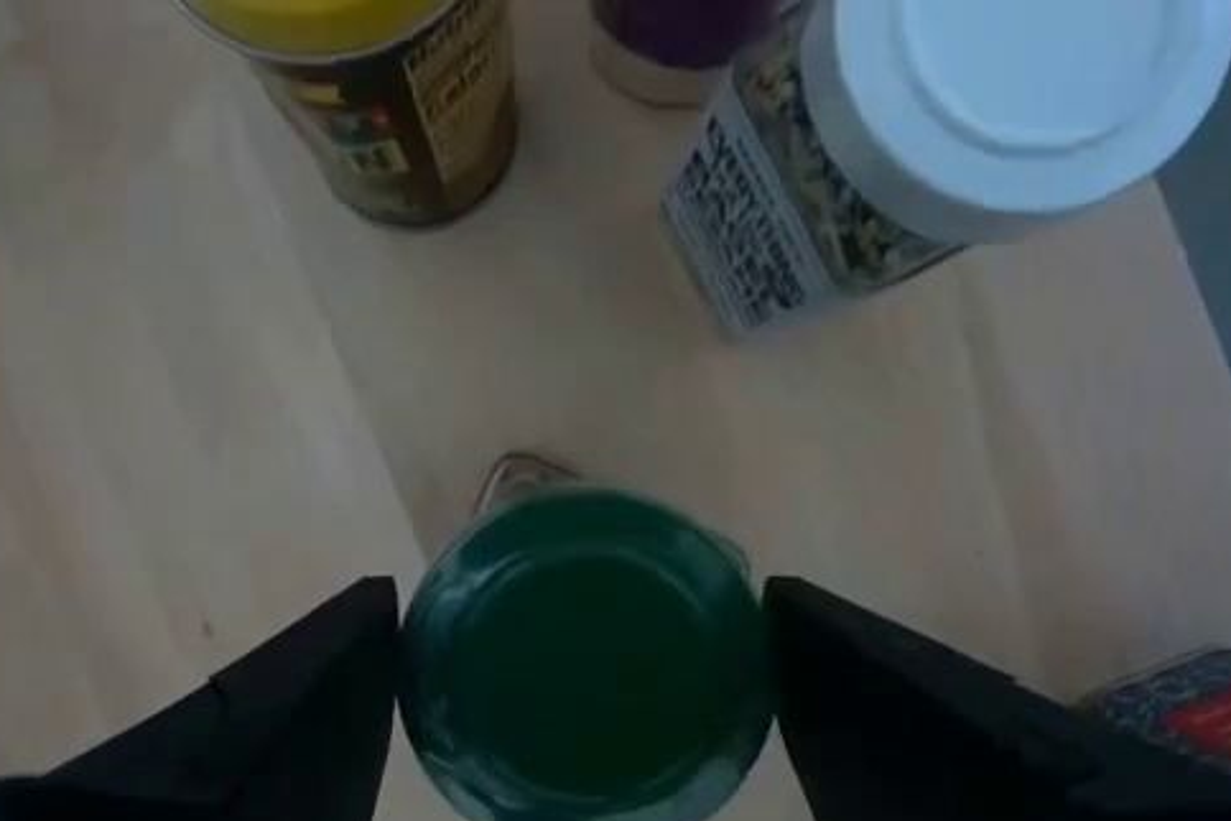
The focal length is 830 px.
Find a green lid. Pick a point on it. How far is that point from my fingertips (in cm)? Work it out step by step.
Where the fingertips would meet: pixel (581, 603), depth: about 10.9 cm
Green lid: pixel (584, 648), depth: about 8.7 cm
Ahead = object depth - fingertip depth = 8.7 - 10.9 = -2.2 cm
Right of the fingertips: about -0.2 cm
Down from the fingertips: about 0.1 cm
Total distance = sqrt(ahead^2 + right^2 + down^2) = sqrt((-2.2)^2 + (-0.2)^2 + 0.1^2) = 2.2 cm
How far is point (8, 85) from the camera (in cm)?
34.7
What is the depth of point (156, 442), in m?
0.352
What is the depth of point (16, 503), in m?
0.356
